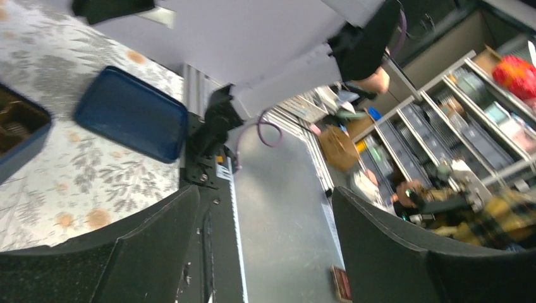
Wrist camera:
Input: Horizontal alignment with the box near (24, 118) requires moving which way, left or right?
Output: left
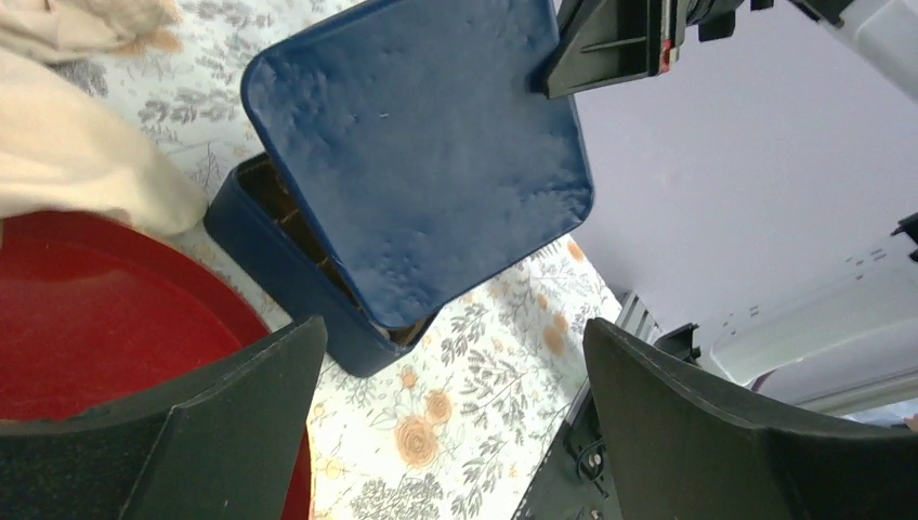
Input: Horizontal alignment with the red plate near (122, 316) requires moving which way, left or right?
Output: left
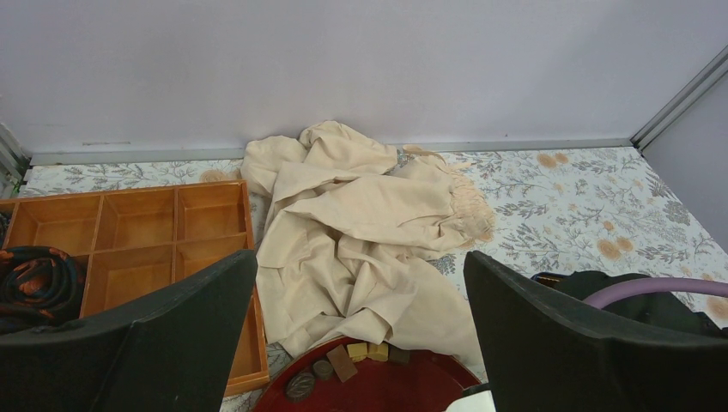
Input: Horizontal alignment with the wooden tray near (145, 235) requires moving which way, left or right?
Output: left
